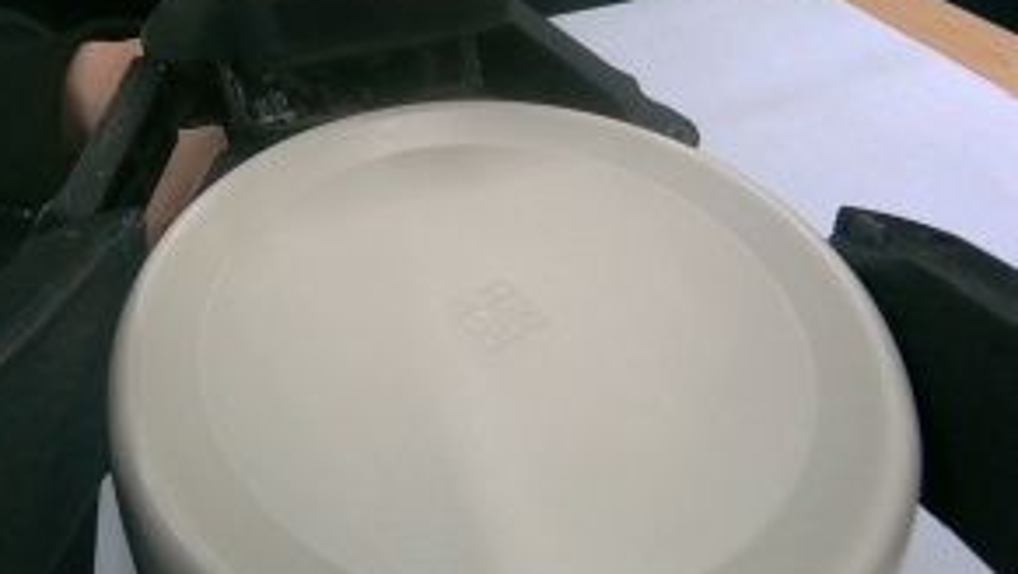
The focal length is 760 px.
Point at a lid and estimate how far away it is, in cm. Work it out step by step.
Pixel: (512, 390)
Endpoints: (117, 362), (897, 362)
Size in pixels = 897 - 117 = 780 px
Physical size: about 7.4 cm
Depth = focal length * physical size / size in pixels = 760 * 7.4 / 780 = 7.2 cm
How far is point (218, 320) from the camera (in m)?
0.07
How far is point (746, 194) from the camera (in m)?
0.09
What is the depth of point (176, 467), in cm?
6.4
